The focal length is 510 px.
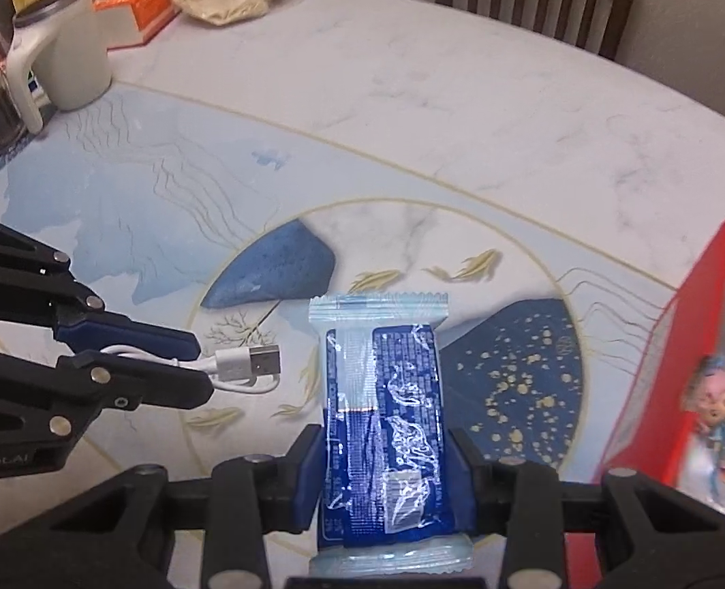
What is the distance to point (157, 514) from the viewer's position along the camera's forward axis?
76 mm

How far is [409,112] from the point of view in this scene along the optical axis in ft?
1.310

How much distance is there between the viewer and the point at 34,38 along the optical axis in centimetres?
36.5

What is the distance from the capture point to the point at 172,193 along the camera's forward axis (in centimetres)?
35.8

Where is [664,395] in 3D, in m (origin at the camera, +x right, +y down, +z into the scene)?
(0.124, 0.040, 0.178)

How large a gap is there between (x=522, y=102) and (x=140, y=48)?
43.1 centimetres

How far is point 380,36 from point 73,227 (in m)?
0.349

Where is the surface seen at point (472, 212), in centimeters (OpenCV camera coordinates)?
(7.4, -5.6, 33.4)

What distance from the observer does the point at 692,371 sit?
158 mm

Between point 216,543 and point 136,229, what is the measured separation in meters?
0.321

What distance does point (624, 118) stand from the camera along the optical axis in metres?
0.398

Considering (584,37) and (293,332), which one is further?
(584,37)

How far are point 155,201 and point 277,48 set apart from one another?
228 mm

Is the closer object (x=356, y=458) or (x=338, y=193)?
(x=356, y=458)

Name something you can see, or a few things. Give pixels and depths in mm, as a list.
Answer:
- open red box [698, 331]: 171 mm
- blue packet [381, 399]: 135 mm

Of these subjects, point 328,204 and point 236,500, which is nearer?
point 236,500

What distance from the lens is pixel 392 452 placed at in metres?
0.127

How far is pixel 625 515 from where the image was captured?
0.221 ft
